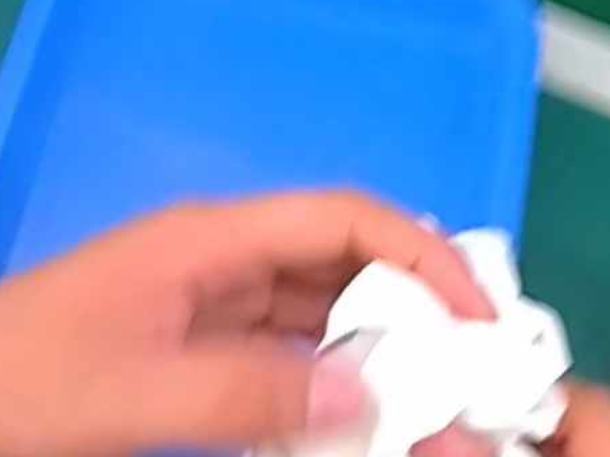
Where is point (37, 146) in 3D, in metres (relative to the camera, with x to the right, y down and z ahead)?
(-0.137, -0.043, 0.473)

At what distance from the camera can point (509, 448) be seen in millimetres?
258

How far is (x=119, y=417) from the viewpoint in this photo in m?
0.221

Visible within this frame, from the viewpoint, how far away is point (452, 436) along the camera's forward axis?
25.3 cm

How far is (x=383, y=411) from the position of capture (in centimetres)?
24.0

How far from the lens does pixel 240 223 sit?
250 mm

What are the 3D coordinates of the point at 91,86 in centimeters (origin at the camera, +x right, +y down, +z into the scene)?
(-11.8, -7.9, 50.7)

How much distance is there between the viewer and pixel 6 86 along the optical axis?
457 millimetres

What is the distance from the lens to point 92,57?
0.504 metres

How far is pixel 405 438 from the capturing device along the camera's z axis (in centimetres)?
24.2

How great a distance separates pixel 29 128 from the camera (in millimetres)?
469
